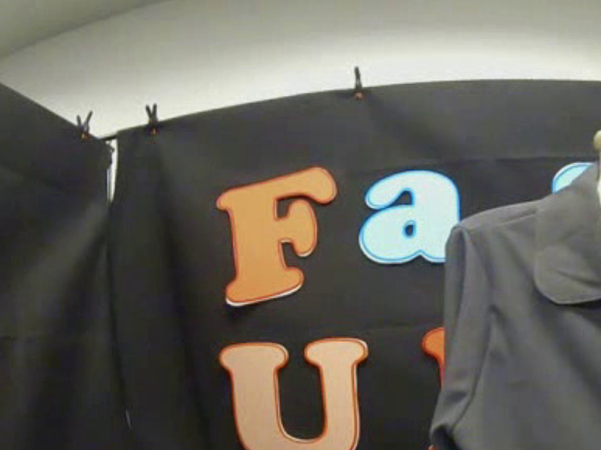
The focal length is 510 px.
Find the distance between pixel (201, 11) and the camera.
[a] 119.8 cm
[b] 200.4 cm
[b]

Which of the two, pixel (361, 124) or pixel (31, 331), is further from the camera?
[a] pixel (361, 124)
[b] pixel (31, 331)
[a]

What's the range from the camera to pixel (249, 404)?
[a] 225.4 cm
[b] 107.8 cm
[b]

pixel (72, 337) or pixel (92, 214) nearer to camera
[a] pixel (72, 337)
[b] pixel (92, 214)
[a]

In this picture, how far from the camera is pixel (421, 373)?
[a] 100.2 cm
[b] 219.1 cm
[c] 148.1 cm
[a]

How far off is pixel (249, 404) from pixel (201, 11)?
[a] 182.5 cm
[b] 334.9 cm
[a]

